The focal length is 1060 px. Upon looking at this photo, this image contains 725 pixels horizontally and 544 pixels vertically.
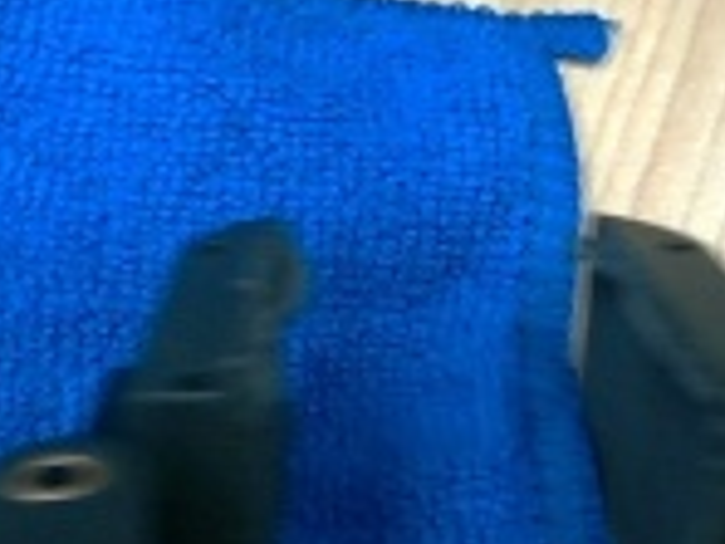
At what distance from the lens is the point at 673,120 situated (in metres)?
0.124

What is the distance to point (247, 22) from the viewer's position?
0.112 meters

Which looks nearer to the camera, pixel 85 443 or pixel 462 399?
pixel 85 443

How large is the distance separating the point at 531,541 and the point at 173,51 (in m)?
0.059

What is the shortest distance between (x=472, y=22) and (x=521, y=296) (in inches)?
1.49

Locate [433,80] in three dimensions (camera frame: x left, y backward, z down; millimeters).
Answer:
(-7, -112, -20)

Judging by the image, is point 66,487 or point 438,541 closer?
point 66,487

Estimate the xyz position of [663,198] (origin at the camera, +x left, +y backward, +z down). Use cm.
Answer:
(-3.4, -11.9, -0.8)

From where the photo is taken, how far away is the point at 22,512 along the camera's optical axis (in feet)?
0.221

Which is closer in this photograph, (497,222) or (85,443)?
(85,443)

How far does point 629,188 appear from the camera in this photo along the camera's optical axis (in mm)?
117

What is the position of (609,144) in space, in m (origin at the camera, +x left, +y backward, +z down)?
(-0.028, -0.121, -0.014)

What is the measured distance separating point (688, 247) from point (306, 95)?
41 millimetres

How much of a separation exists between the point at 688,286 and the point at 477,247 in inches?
0.91

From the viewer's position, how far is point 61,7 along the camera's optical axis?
0.351 ft

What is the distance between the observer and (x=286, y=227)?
0.101 meters

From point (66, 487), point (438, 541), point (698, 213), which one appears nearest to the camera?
point (66, 487)

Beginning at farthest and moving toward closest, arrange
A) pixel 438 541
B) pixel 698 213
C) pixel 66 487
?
pixel 698 213, pixel 438 541, pixel 66 487

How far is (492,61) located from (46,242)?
5.0cm

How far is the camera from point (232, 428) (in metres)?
0.074

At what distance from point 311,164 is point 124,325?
0.024m

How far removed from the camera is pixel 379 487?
94 mm

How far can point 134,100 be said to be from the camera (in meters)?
0.106
